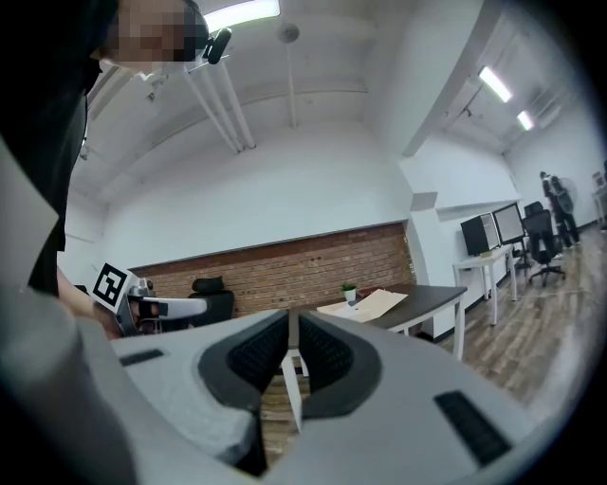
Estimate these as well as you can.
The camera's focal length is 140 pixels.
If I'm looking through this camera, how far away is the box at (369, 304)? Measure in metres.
about 0.891 m
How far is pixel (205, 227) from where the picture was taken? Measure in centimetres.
about 147.7 cm
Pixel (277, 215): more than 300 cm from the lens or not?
no
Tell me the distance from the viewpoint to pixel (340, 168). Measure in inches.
about 60.1 in
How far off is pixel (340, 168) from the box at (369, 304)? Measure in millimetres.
about 1451 mm
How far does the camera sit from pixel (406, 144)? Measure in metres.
about 1.157 m
